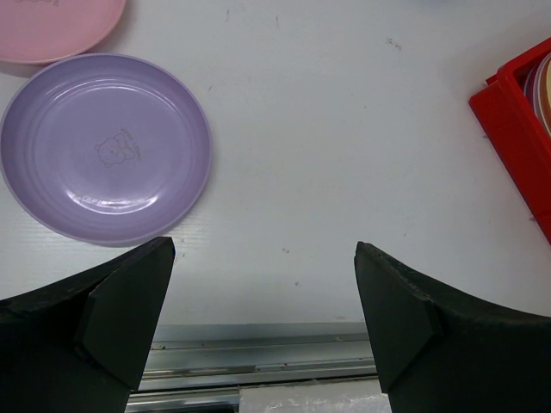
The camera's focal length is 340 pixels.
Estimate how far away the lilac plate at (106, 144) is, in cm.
35.1
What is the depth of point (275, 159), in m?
0.41
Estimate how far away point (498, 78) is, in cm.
43.6
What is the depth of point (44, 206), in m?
0.32
